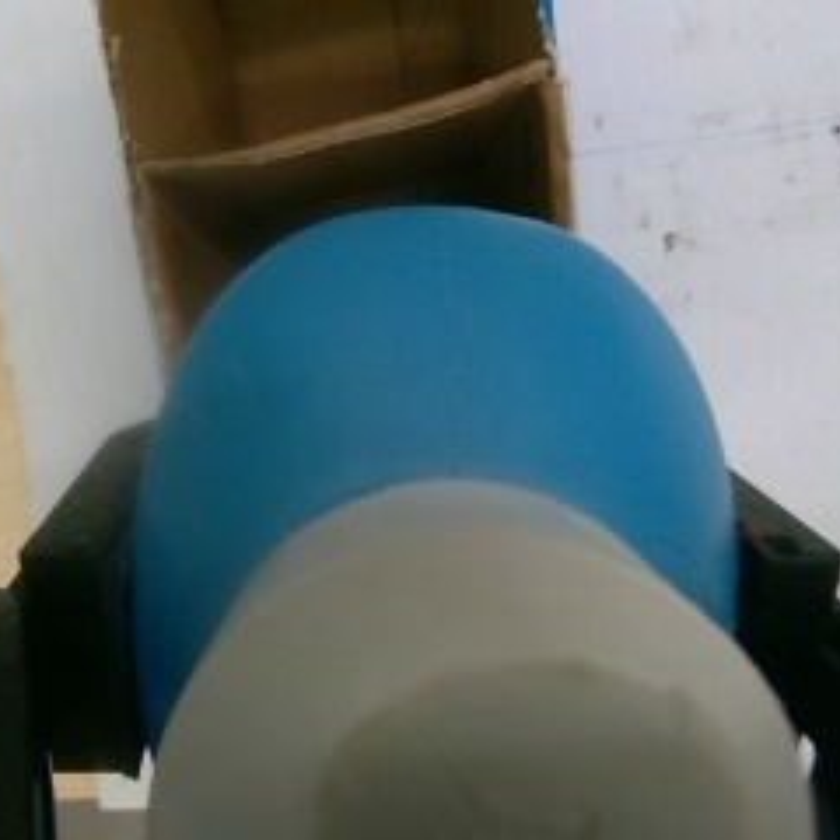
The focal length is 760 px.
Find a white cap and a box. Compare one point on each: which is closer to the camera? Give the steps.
White cap: pixel (463, 684), depth ≈ 5.6 cm
Box: pixel (316, 110), depth ≈ 32.2 cm
Depths: 5.6 < 32.2
Closer to the camera: white cap
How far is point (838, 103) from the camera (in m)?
0.305
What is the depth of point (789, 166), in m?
0.311
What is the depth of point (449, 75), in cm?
31.3
